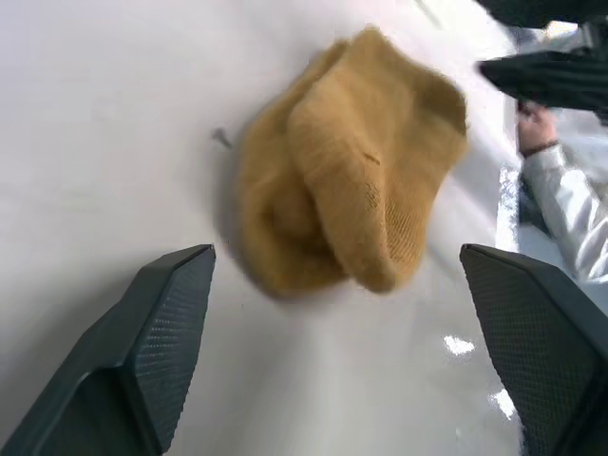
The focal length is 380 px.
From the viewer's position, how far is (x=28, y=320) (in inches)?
3.04

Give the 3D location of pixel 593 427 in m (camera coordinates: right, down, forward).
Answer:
(0.045, 0.031, 0.057)

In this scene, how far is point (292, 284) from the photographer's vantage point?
0.116m

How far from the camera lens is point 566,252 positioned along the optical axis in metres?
0.773

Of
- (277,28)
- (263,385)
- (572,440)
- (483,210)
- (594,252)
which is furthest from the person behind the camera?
(594,252)

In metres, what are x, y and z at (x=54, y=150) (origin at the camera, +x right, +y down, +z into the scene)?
(-0.065, -0.021, 0.096)

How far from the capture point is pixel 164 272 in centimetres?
7.6

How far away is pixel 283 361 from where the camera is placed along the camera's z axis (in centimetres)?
10.7

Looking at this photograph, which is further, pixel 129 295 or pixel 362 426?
pixel 362 426

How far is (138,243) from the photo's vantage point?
0.098 m

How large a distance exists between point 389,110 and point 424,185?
4.2 cm

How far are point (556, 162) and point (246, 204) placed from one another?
0.890 meters

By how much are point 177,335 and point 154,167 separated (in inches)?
2.28

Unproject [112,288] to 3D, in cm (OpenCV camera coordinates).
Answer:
(-4.6, 1.4, 8.9)

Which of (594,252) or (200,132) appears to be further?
(594,252)

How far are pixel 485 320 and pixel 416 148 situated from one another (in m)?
0.105

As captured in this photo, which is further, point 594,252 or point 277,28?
point 594,252

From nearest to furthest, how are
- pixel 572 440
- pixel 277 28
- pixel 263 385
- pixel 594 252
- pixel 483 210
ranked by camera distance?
pixel 572 440 → pixel 263 385 → pixel 277 28 → pixel 483 210 → pixel 594 252

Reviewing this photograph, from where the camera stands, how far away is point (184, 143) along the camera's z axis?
4.72 inches

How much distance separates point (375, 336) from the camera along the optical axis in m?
0.132

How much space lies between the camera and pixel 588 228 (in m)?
0.759

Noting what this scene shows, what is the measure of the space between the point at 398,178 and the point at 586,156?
0.890m

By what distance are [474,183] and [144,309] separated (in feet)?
0.748
